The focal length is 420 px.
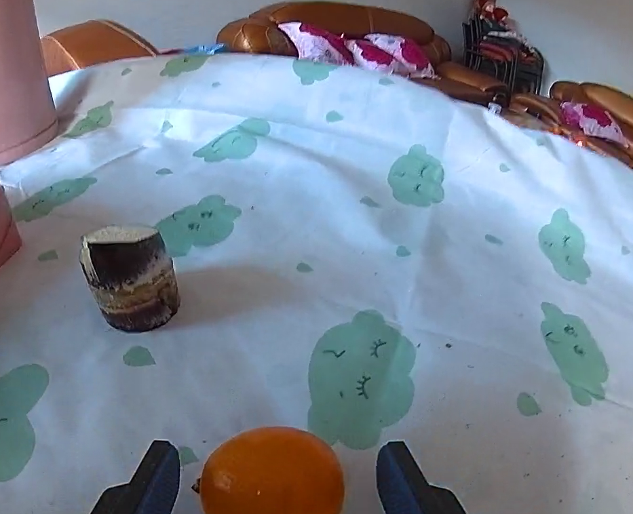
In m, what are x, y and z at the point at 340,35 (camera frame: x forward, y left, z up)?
(2.563, -0.191, 1.527)

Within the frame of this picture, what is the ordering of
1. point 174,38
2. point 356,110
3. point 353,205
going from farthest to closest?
point 174,38
point 356,110
point 353,205

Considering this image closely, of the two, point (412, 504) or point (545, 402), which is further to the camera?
point (545, 402)

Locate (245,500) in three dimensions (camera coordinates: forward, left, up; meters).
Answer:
(0.090, 0.017, -0.060)

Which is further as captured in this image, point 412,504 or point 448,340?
point 448,340

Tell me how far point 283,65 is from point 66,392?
1.082 feet

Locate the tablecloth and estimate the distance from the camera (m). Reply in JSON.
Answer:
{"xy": [407, 228], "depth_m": 0.248}

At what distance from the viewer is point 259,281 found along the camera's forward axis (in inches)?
7.81

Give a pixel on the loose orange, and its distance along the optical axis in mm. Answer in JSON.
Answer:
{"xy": [273, 489], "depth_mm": 92}

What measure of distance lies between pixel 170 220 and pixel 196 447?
0.488 feet

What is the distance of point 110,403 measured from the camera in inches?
5.28

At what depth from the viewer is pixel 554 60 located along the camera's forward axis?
3.25 meters

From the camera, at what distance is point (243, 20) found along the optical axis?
235.0 cm

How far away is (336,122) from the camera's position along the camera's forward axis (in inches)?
13.19

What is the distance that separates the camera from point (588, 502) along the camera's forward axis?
0.384 ft

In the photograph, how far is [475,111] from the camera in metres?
0.32

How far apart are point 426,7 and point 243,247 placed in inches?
157.61

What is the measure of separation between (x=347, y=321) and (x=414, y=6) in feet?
12.81

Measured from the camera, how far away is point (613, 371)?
0.577 feet
